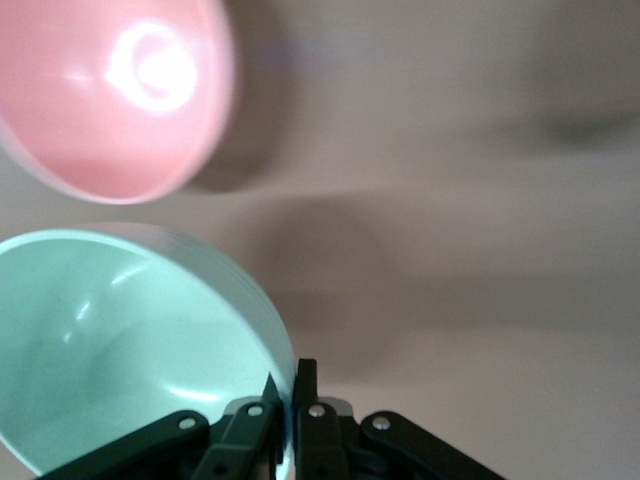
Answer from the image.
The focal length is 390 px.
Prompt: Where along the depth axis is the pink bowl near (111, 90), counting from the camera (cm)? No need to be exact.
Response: Its depth is about 22 cm.

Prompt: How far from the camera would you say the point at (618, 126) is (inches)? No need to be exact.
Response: Roughly 7 in from the viewpoint.

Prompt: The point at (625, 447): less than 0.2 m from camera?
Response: no

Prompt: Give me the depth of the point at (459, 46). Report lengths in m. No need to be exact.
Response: About 0.19 m.

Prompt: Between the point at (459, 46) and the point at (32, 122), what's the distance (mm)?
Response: Best guess: 225 mm.

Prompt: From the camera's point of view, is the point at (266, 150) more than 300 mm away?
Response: no

